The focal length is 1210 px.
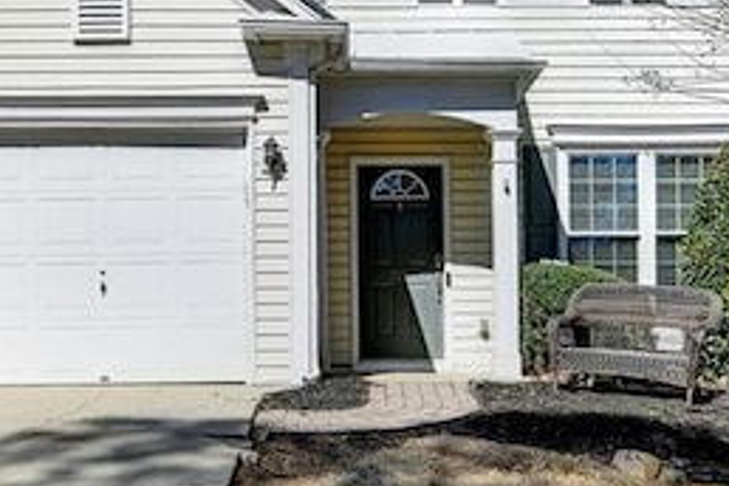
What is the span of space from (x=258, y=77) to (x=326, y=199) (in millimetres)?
2191

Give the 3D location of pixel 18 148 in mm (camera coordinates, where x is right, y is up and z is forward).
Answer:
(-3187, 884, 11216)

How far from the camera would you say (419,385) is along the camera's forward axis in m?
11.7

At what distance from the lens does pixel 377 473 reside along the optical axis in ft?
24.8

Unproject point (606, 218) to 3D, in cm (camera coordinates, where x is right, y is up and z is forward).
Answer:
(267, 27, 1332)

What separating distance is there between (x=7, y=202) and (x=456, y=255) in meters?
4.65

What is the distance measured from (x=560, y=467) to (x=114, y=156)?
5.52m

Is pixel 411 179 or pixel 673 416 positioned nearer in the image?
pixel 673 416

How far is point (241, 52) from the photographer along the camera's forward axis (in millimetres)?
11051

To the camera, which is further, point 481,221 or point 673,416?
point 481,221

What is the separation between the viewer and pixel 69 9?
35.9ft

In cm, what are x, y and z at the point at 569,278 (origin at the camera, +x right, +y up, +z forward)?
(208, -35, 1232)

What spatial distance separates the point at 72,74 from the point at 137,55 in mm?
614

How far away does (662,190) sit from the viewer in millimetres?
13325

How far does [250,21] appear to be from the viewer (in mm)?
10823

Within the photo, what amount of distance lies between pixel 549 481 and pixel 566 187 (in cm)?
644

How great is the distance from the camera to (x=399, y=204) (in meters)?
13.1

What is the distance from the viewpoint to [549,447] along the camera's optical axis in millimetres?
8454

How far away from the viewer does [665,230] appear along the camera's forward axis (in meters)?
13.3

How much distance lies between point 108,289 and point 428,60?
368 centimetres
